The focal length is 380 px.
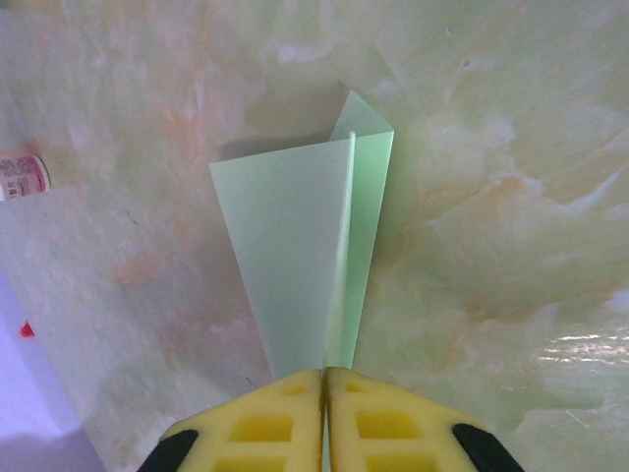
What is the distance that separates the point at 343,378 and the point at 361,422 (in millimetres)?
13

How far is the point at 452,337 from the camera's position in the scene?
0.114 metres

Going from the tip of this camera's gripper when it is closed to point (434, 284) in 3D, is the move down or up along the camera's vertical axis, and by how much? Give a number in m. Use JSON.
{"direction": "up", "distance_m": 0.022}

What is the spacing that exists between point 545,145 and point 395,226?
0.145 feet

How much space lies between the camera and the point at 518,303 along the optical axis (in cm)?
9.8

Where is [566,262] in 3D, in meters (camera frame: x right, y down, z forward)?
(0.058, 0.006, 0.088)

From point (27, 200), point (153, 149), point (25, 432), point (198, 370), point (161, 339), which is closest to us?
point (153, 149)

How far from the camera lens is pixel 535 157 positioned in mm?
85

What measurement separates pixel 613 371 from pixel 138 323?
0.276 metres

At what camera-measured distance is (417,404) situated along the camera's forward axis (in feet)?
0.233

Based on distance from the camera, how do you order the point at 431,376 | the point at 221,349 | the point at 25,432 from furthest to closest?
the point at 25,432 → the point at 221,349 → the point at 431,376

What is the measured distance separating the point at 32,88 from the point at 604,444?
0.342m

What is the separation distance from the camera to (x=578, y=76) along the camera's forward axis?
7.5 cm

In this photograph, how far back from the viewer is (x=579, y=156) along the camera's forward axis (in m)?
0.080

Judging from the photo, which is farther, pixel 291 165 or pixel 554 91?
pixel 291 165

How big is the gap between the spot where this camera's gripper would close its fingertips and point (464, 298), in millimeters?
47

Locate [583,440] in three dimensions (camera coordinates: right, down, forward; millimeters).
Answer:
(70, 54, 100)

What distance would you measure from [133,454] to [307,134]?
469 millimetres

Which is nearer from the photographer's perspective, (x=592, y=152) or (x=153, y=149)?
(x=592, y=152)

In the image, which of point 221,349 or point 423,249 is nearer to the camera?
point 423,249

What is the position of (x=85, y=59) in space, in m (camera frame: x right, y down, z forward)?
(-0.120, -0.092, 0.196)

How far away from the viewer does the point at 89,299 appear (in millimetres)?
333

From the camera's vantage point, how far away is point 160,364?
0.907 feet

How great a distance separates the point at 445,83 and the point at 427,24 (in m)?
0.014

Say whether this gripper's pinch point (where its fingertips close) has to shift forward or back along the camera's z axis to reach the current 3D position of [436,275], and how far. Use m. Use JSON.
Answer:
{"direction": "forward", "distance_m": 0.018}

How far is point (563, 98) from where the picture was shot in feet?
0.256

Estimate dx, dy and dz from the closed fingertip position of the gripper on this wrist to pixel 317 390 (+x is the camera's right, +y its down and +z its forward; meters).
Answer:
(-0.002, -0.005, -0.015)
